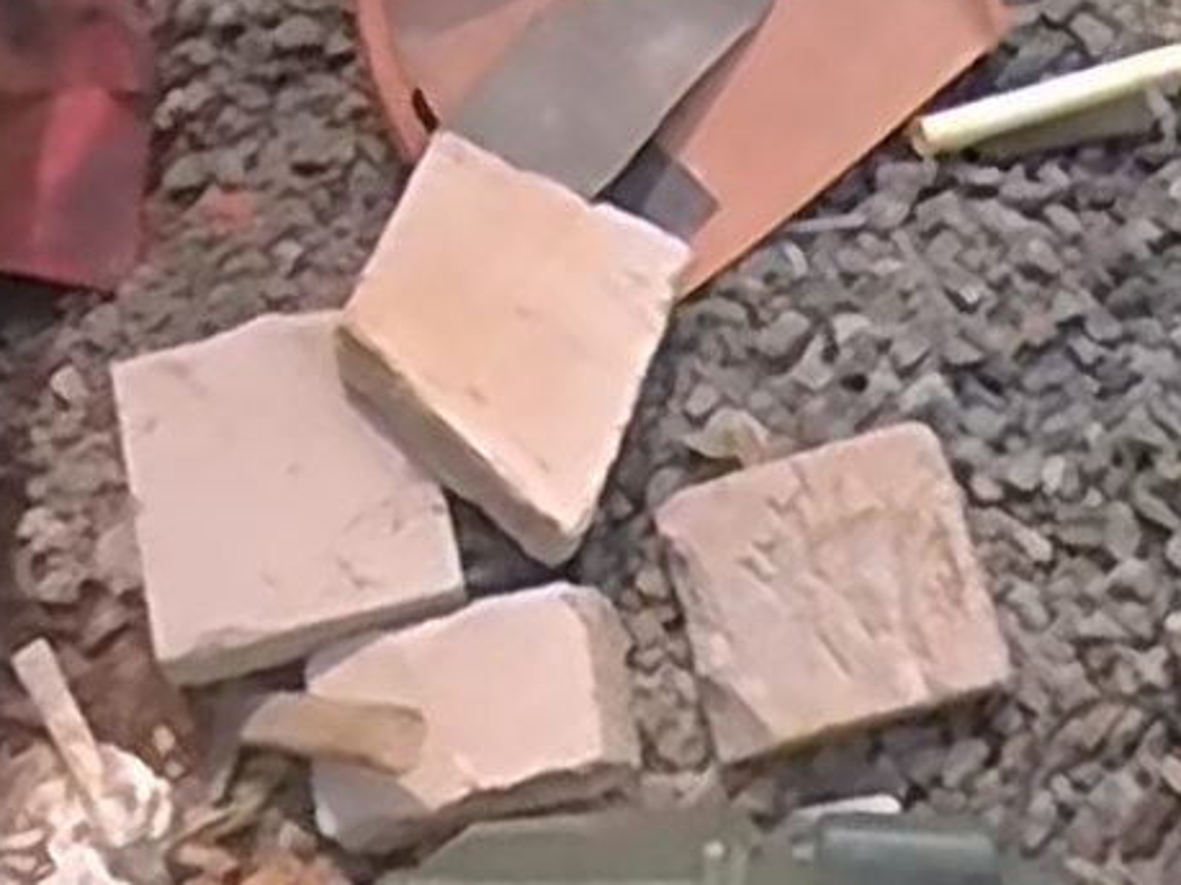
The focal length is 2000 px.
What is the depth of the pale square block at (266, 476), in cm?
130.7
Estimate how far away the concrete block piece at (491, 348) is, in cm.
133.2
